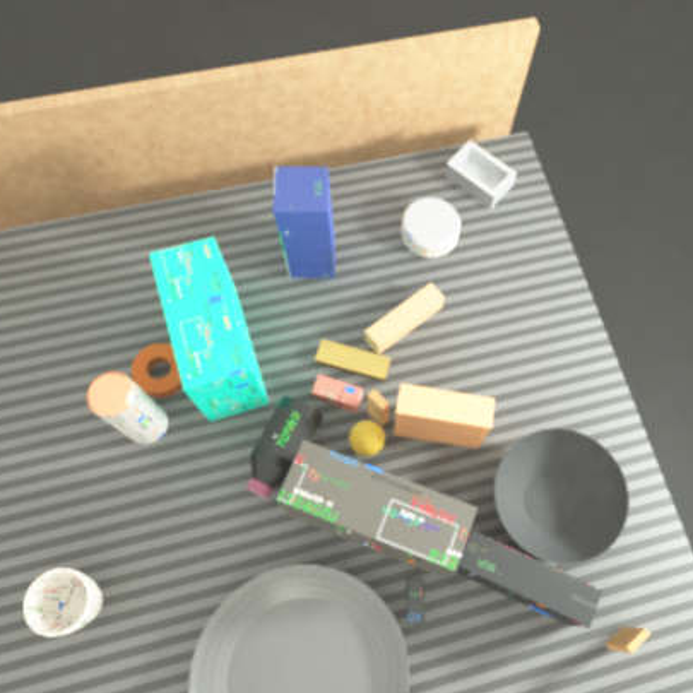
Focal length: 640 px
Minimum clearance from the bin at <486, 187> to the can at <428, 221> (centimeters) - 5.4 cm
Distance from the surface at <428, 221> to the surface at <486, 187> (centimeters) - 11.0 cm
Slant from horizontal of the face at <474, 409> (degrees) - 0°
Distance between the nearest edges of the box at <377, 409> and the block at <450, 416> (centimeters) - 1.0 cm
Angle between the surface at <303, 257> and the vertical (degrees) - 0°
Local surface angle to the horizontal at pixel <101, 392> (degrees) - 0°
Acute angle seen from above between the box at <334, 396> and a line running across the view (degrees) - 20°
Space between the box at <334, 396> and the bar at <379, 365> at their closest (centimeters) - 2.3 cm
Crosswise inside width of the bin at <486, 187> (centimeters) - 4.1 cm
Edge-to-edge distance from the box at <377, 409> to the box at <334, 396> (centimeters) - 1.5 cm
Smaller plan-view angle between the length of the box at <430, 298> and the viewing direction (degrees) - 57°
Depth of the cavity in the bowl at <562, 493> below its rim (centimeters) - 5.8 cm
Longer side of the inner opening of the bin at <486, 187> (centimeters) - 7.4 cm
